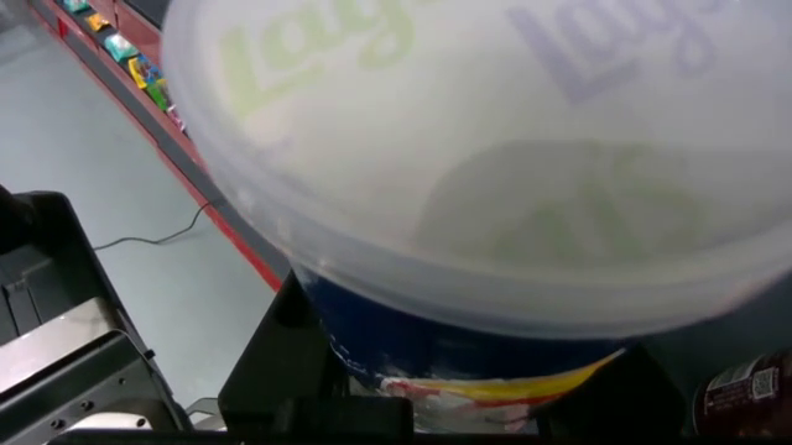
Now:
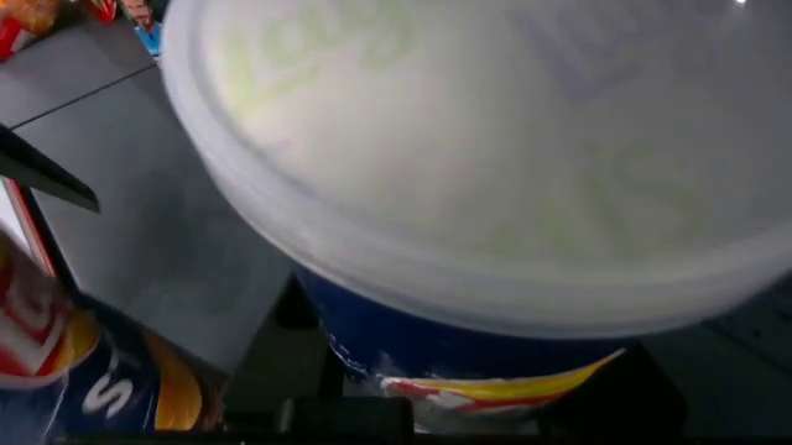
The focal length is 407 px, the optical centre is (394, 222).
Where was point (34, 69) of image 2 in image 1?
out of view
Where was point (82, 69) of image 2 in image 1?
out of view
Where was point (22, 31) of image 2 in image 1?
out of view
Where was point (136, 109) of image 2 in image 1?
out of view
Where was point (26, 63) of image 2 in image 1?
out of view
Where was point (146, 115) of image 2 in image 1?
out of view
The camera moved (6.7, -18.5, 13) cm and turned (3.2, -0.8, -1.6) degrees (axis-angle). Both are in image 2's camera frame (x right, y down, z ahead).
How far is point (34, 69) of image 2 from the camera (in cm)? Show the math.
Same point in image 1: out of view, so can't triangulate
Depth ~ 50.6 cm
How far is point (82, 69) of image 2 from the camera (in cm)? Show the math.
Same point in image 1: out of view, so can't triangulate
Depth ~ 49.9 cm
